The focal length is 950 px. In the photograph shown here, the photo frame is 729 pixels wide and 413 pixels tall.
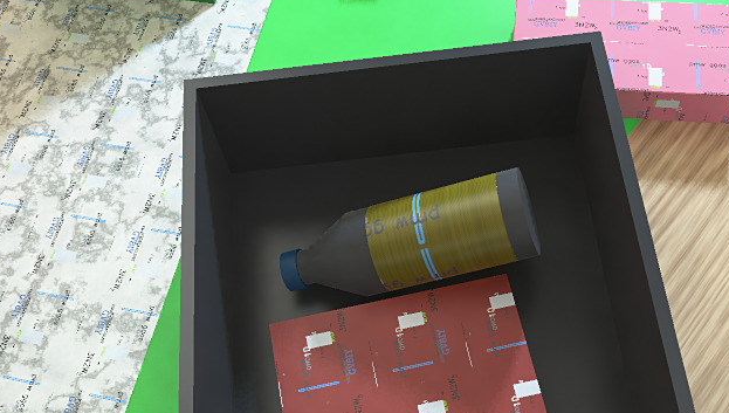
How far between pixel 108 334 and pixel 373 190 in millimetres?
930

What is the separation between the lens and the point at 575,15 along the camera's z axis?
789mm

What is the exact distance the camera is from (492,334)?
67.3cm

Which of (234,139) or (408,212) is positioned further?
(234,139)

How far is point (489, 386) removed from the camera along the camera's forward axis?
2.146ft

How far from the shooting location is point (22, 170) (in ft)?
5.70

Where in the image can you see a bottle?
(421, 238)

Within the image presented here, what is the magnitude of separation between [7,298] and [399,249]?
3.750 feet

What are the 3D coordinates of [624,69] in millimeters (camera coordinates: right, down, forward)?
(207, -109, 759)

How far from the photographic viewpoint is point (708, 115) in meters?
0.76

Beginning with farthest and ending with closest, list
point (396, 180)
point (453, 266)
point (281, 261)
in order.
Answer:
point (396, 180) > point (281, 261) > point (453, 266)

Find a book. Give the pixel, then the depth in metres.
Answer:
[406,385], 0.660 metres

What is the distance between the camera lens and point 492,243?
650mm

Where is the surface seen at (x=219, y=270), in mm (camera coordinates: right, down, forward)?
(-105, 47, 693)

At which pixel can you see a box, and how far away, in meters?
[653, 52], 0.764 meters

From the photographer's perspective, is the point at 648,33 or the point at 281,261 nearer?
the point at 281,261

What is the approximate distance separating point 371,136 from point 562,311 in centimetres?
20.1

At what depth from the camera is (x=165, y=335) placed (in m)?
0.72

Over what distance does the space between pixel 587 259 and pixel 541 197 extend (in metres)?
0.06

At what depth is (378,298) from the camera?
28.31 inches
